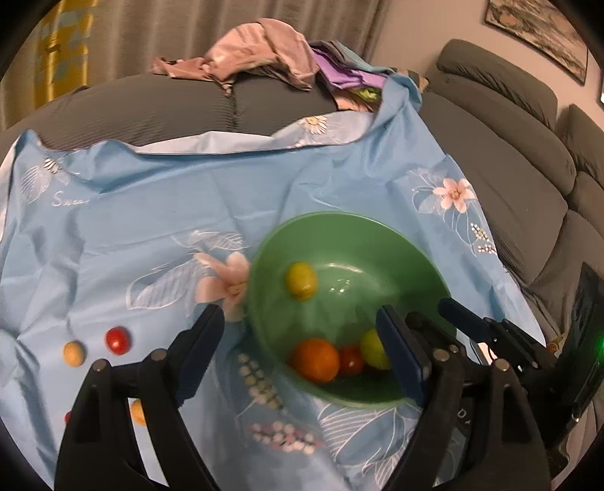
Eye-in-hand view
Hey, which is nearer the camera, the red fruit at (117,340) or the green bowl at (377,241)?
red fruit
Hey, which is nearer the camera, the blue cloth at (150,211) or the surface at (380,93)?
blue cloth at (150,211)
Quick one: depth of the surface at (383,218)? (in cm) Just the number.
43.6
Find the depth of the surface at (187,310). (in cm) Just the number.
20.9
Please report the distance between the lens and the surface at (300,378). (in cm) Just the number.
13.2
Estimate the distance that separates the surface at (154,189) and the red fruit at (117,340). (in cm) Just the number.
28.2
